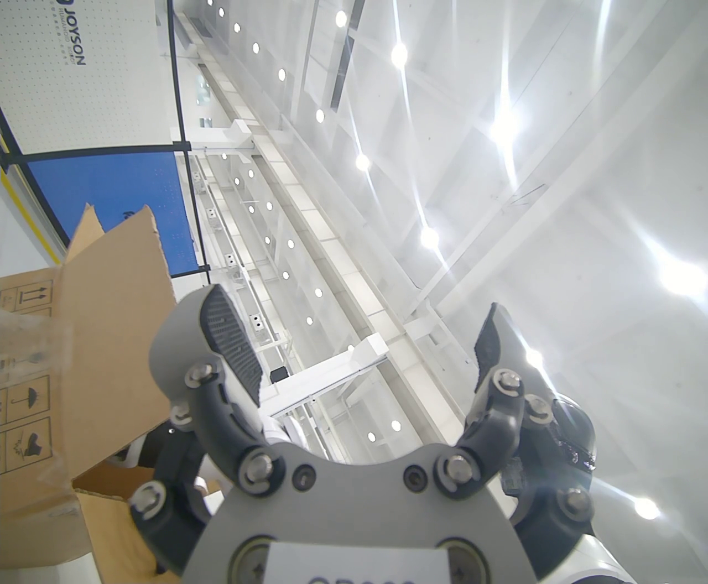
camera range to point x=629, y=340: 215.2 centimeters.
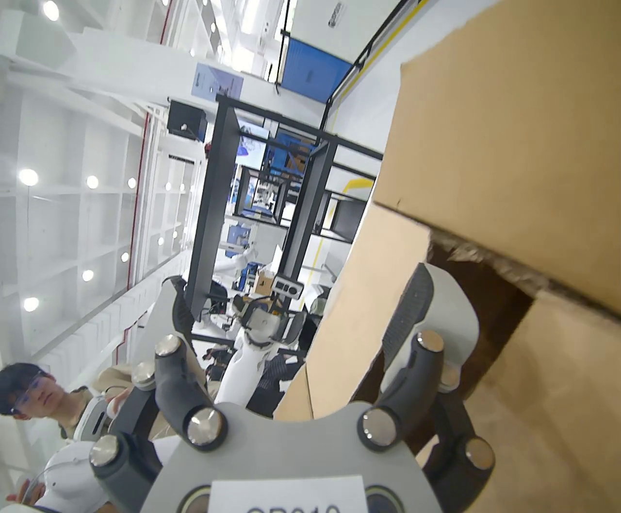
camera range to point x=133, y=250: 485.1 centimeters.
